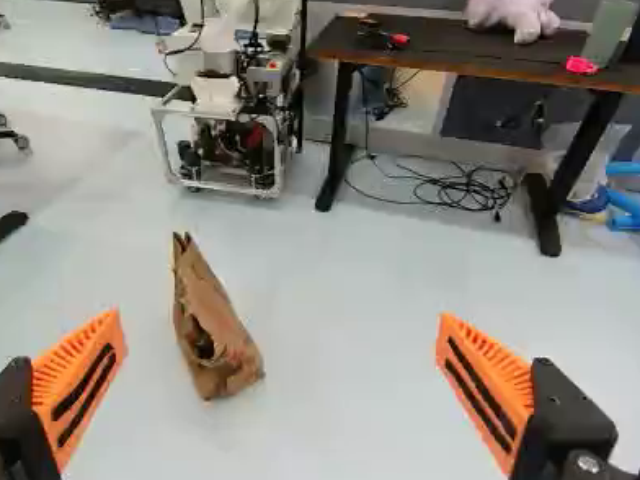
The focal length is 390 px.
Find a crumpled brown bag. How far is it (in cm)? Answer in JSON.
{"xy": [213, 328], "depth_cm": 86.1}
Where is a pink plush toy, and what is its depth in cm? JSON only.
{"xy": [511, 5], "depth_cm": 129.0}
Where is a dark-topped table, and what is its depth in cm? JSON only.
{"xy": [474, 56], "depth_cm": 122.6}
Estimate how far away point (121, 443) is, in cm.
94.4
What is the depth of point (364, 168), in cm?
191.5
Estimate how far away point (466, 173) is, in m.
1.878
